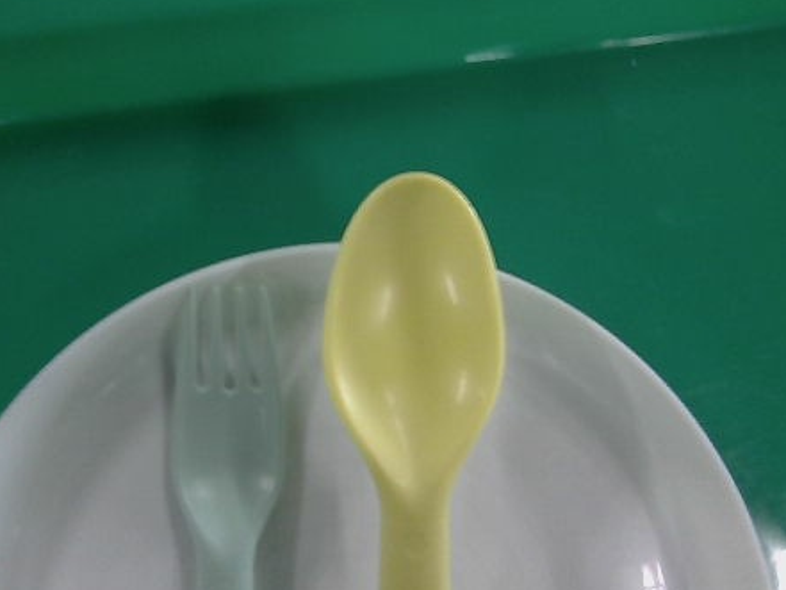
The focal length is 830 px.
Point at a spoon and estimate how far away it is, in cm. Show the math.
Position in the image: (414, 309)
Edges: (343, 415), (487, 415)
Size in pixels = 487 - 343 = 144 px
Real size ~ 2.7 cm
Distance = focal length * real size / size in pixels = 830 * 2.7 / 144 = 15.6 cm
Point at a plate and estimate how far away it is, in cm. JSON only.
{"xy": [605, 540], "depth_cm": 19.2}
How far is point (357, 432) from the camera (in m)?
0.155
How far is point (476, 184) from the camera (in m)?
0.205
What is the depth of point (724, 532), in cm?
18.7
